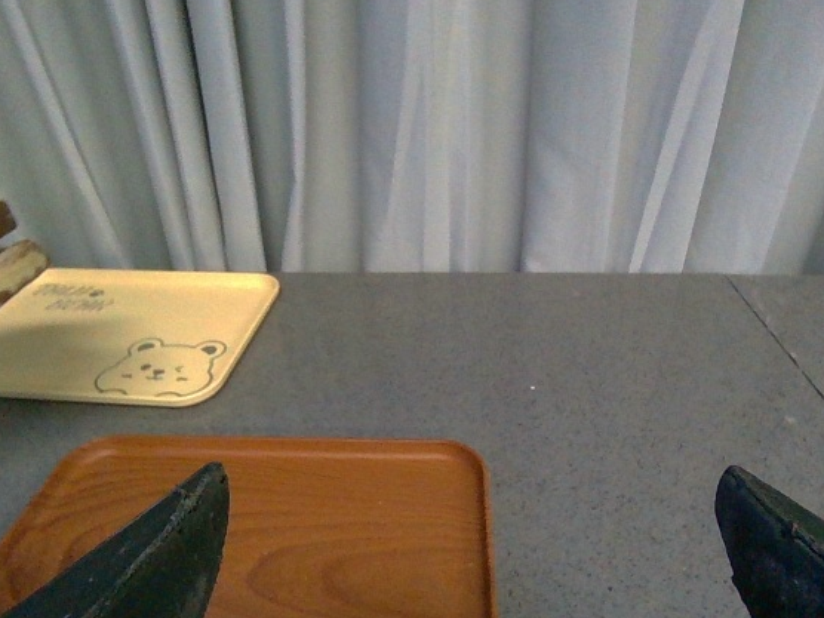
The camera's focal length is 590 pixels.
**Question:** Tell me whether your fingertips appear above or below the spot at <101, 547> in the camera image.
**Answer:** Above

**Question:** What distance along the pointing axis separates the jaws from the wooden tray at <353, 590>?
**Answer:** ~152 millimeters

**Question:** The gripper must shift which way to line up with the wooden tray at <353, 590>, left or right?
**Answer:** Left

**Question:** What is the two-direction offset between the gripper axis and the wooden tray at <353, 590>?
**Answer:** 50 millimeters left and 226 millimeters down

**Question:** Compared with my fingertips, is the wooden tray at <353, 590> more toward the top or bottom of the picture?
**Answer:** Bottom

